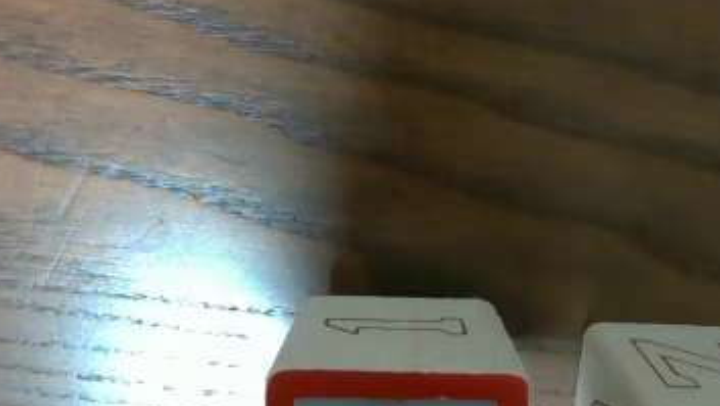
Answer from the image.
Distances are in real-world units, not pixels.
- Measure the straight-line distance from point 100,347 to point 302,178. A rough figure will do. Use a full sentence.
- A string stretched from point 100,347 to point 302,178 would measure 5 centimeters.
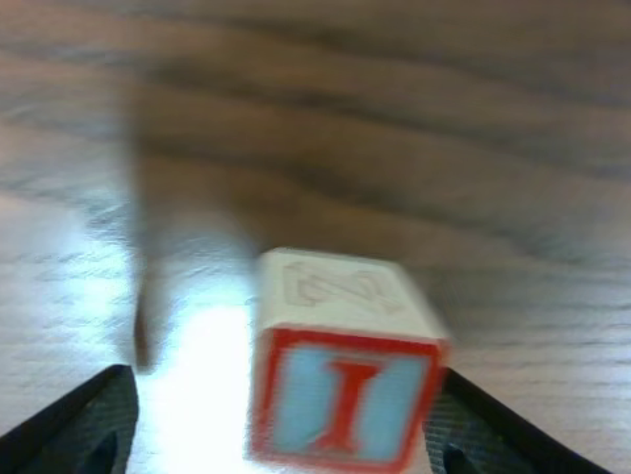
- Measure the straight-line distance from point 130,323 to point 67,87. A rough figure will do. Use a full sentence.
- A string stretched from point 130,323 to point 67,87 would measure 5 centimeters.
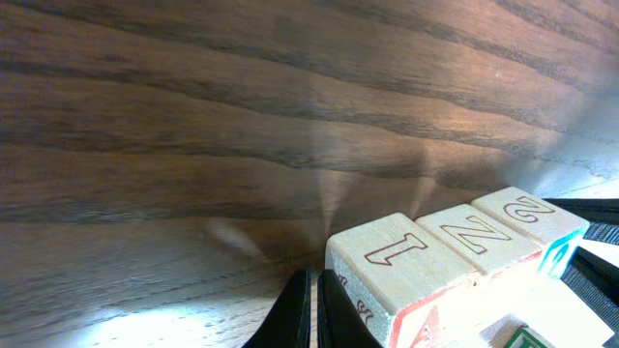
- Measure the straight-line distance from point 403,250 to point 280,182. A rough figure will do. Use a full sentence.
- A string stretched from point 403,250 to point 280,182 would measure 4 centimeters.
